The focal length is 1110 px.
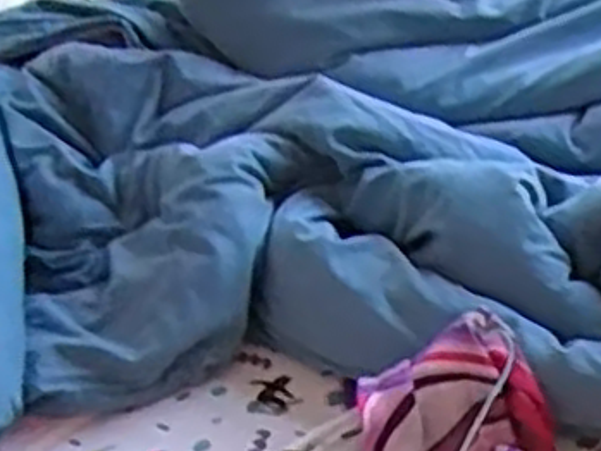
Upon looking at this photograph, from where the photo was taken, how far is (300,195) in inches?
43.87

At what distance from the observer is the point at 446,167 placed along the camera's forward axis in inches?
39.88

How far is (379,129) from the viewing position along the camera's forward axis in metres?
1.099

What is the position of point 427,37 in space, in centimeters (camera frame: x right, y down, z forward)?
(14.2, -20.7, 123.9)

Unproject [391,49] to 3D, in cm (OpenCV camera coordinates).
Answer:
(10.2, -19.1, 123.0)

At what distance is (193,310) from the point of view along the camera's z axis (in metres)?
1.063

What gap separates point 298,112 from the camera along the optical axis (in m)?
1.129

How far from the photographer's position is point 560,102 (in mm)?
1168

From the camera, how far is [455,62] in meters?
1.207

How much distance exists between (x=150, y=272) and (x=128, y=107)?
0.238 m

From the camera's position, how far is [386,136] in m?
1.102

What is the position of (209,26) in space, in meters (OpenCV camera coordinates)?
(-0.092, -0.215, 1.288)

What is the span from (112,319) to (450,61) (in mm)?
441

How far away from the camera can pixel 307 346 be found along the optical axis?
106.2 centimetres
